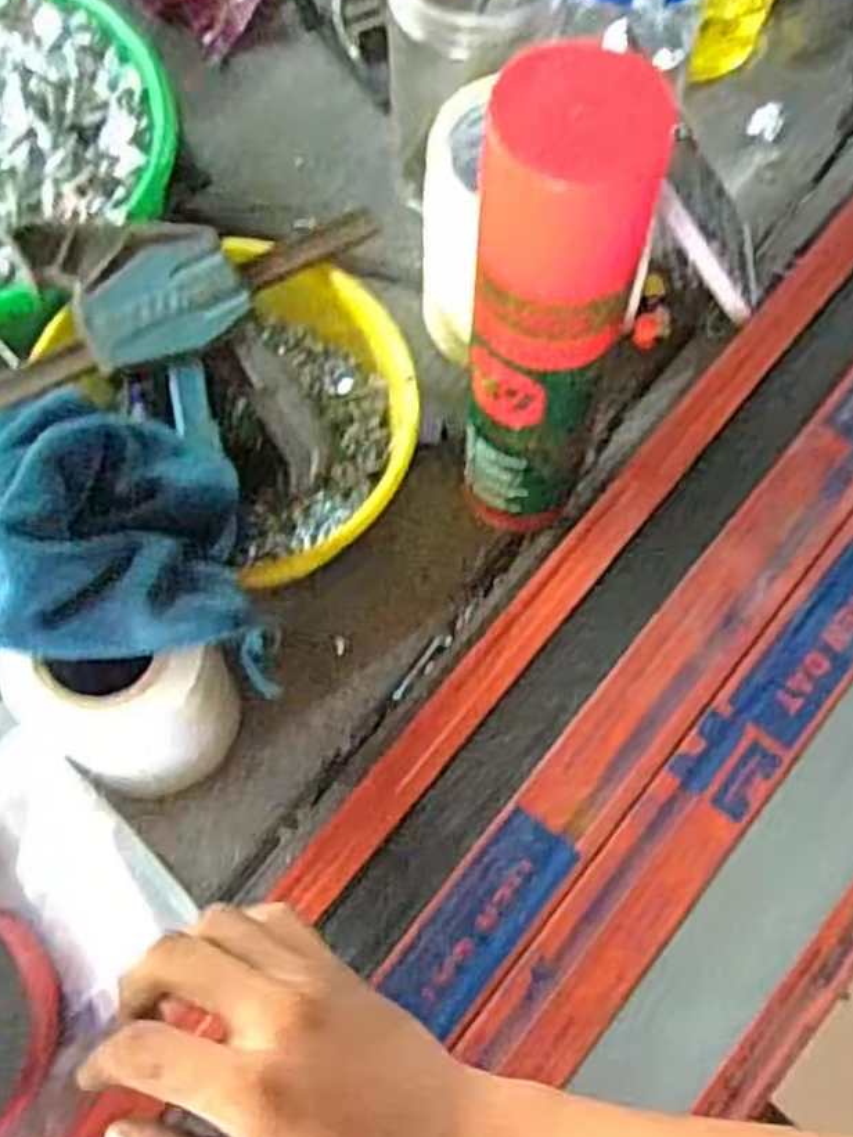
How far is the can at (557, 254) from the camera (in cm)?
44.7
